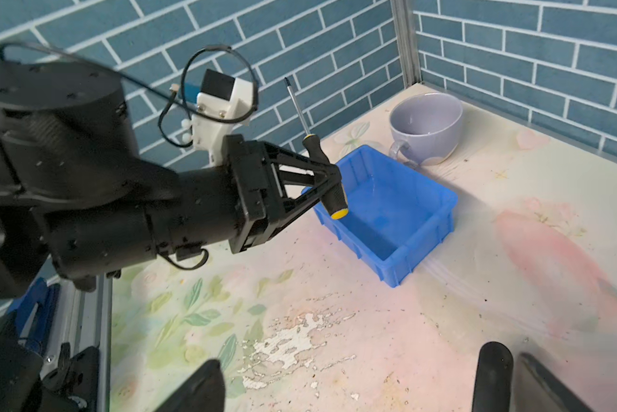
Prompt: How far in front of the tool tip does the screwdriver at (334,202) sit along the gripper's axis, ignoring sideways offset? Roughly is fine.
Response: about 7 inches

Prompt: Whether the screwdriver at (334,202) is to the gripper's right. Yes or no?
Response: no

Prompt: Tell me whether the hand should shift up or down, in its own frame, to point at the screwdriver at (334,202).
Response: down

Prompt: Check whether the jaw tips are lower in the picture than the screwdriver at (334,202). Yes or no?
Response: yes

